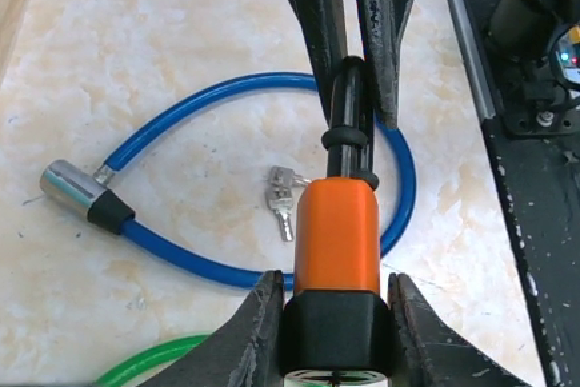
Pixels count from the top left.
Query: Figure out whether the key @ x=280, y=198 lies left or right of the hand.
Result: left
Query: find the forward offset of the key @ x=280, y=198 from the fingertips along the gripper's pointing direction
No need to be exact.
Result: 19 centimeters
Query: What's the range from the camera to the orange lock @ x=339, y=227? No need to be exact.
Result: 12 centimeters
